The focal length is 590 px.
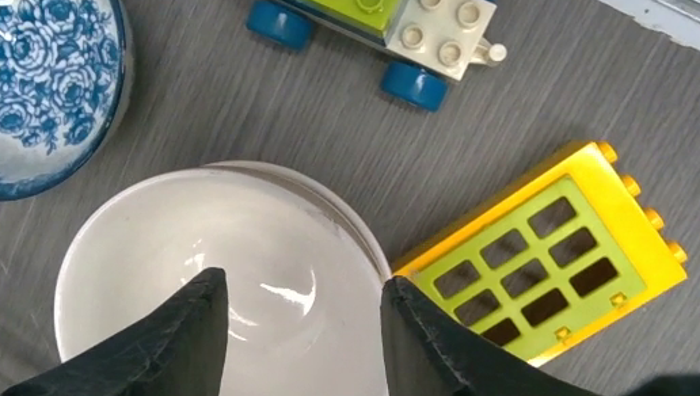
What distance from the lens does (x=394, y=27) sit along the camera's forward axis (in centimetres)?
23.0

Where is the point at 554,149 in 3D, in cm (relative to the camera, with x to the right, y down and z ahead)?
(8.7, -2.1, 25.9)

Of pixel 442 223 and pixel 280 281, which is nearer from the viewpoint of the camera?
pixel 280 281

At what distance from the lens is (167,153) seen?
27.7cm

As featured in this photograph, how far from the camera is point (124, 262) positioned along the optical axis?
0.201 meters

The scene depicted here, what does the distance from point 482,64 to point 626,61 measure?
0.062 metres

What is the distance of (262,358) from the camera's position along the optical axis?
230 mm

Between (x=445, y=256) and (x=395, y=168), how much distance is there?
52 mm

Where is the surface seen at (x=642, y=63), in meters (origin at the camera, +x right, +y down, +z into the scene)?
(0.121, -0.056, 0.253)

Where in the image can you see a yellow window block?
(541, 258)

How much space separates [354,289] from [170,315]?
0.108 metres

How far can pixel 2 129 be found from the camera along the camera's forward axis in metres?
0.264

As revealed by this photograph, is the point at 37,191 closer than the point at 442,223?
Yes

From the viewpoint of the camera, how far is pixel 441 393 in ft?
0.261

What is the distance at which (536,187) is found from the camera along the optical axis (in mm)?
231

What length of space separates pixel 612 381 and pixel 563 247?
0.077 m

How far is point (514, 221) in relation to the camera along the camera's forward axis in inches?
9.03

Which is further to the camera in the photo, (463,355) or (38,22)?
(38,22)
